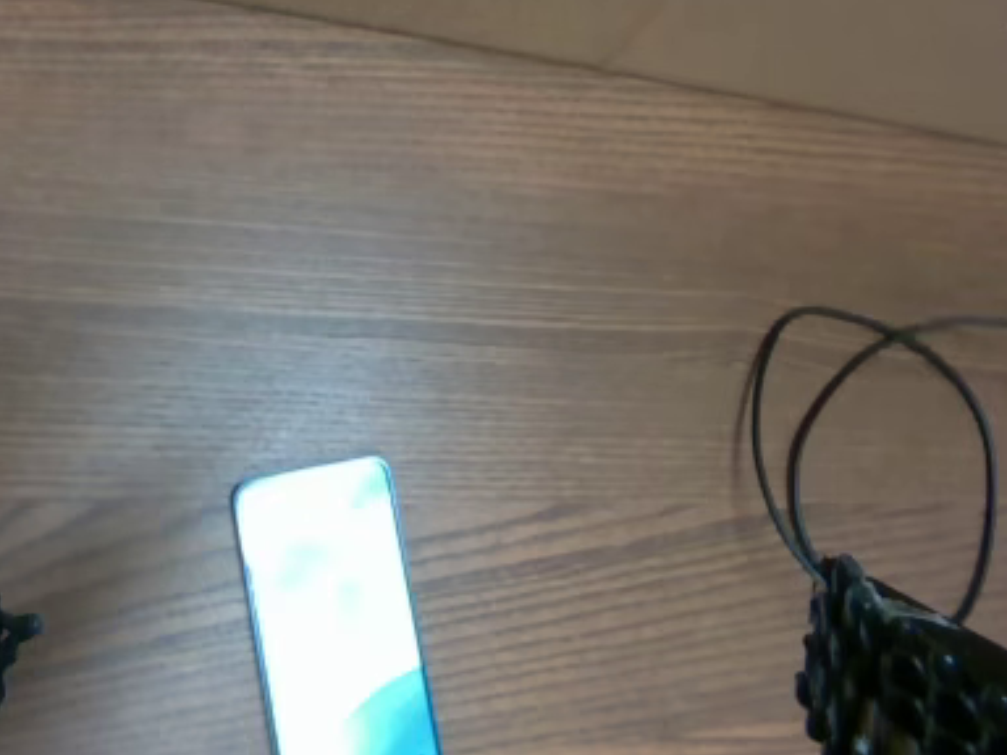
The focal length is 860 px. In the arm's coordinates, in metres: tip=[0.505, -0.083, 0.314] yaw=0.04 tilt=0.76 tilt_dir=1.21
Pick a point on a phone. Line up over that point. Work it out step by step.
Phone: pixel (350, 703)
Going straight down, the gripper lands at: (166, 531)
Offset right in the picture ≈ 0.086 m
Offset up in the picture ≈ -0.076 m
Picture right, in the arm's axes = (cos(yaw), sin(yaw)) = (cos(0.04), sin(0.04)) = (0.999, 0.040)
Picture up, in the arm's axes = (-sin(yaw), cos(yaw)) = (-0.040, 0.999)
Move = offset right × picture right + offset up × picture up = 0.086 × (0.999, 0.040) + (-0.076) × (-0.040, 0.999) = (0.089, -0.072) m
New position = tip + move = (0.505, -0.083) + (0.089, -0.072) = (0.594, -0.155) m
Distance to move = √(0.089² + (-0.072)²) = 0.114 m
Lined up already (within 0.02 m)? 0.114 ≥ 0.02, so no
